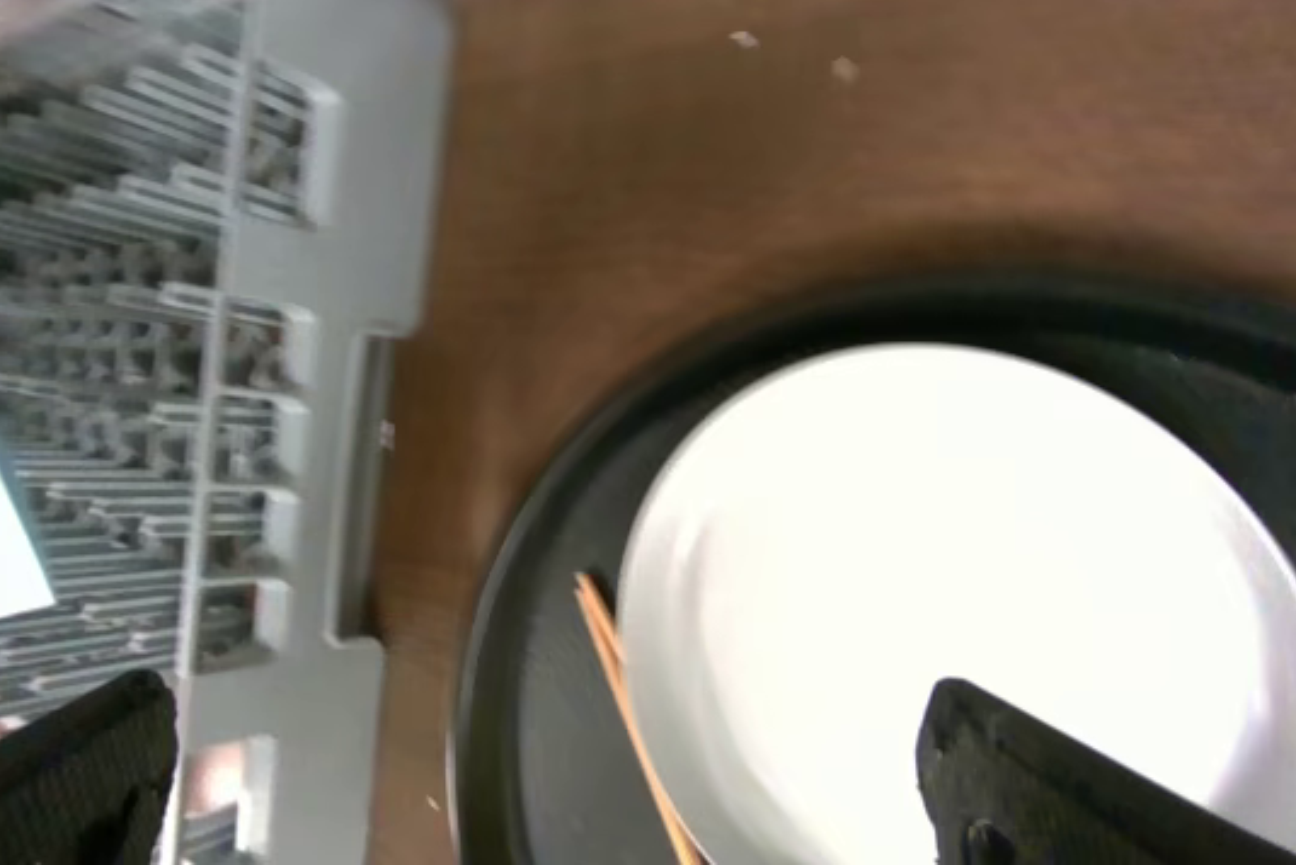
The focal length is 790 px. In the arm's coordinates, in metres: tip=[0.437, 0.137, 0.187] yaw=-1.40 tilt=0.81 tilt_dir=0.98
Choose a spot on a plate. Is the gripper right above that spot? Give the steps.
Plate: pixel (929, 517)
Spot straight below the gripper: (907, 586)
Offset right in the picture ~ 0.007 m
Offset up in the picture ~ 0.021 m
Picture right, in the arm's axes = (cos(yaw), sin(yaw)) = (cos(-1.40), sin(-1.40)) = (0.170, -0.985)
Picture up, in the arm's axes = (-sin(yaw), cos(yaw)) = (0.985, 0.170)
Move = offset right * picture right + offset up * picture up = 0.007 * (0.170, -0.985) + 0.021 * (0.985, 0.170) = (0.022, -0.003) m
New position = tip + move = (0.437, 0.137) + (0.022, -0.003) = (0.459, 0.134) m
Length of the move = sqrt(0.022**2 + (-0.003)**2) = 0.022 m
Lined up (within 0.02 m)? 0.022 >= 0.02, so no
